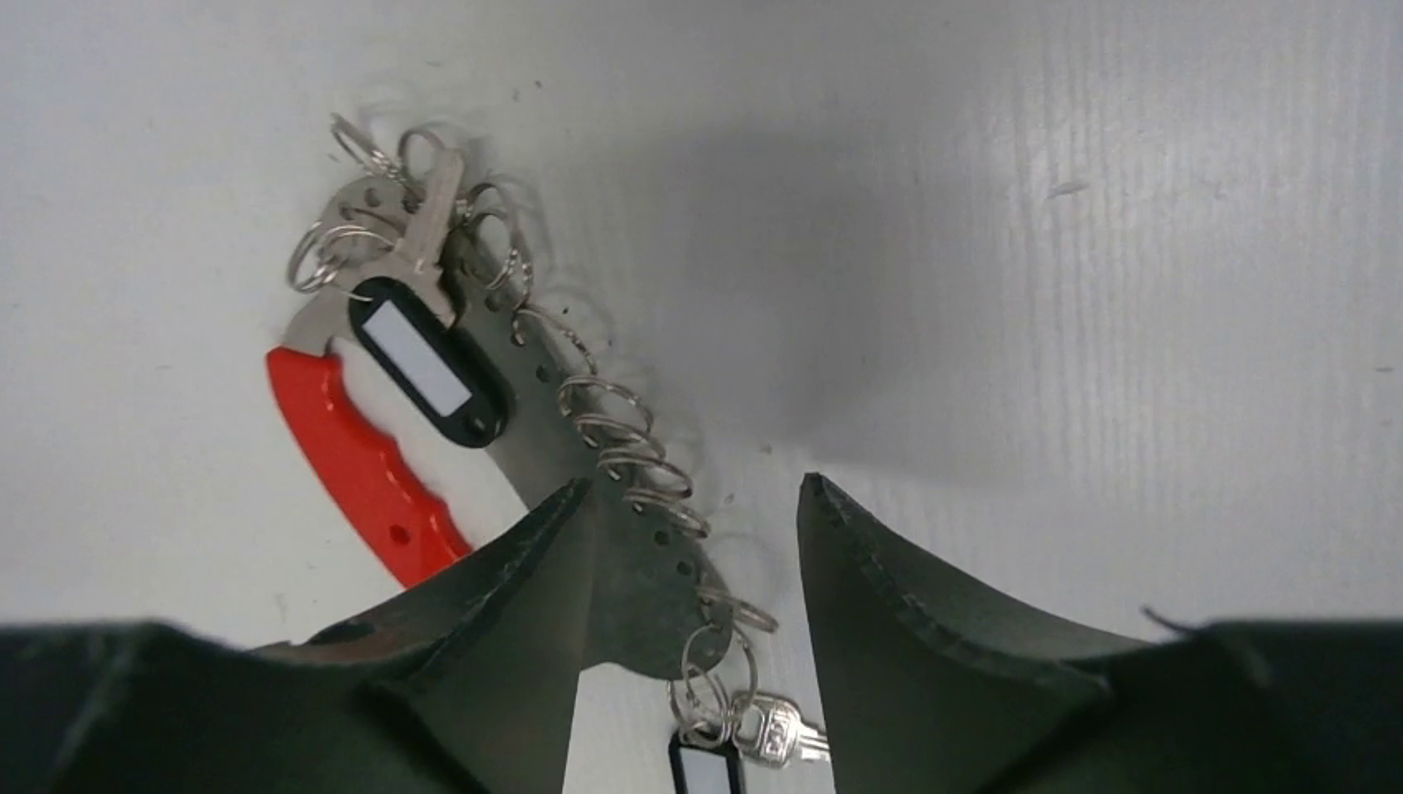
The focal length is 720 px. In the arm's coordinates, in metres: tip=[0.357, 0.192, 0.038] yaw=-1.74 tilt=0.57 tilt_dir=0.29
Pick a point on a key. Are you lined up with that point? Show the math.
Key: pixel (786, 740)
Going straight down, the gripper lands at: (720, 449)
Error right in the picture: about 0.019 m
Error up in the picture: about -0.087 m
Picture right, in the arm's axes = (cos(yaw), sin(yaw)) = (cos(-1.74), sin(-1.74)) = (-0.168, -0.986)
Picture up, in the arm's axes = (-sin(yaw), cos(yaw)) = (0.986, -0.168)
Move = error right * picture right + error up * picture up = 0.019 * (-0.168, -0.986) + (-0.087) * (0.986, -0.168) = (-0.089, -0.004) m
Goal = tip + move = (0.357, 0.192) + (-0.089, -0.004) = (0.268, 0.188) m
Distance to move = sqrt((-0.089)^2 + (-0.004)^2) = 0.089 m
Lined up (within 0.02 m)? 0.089 >= 0.02, so no
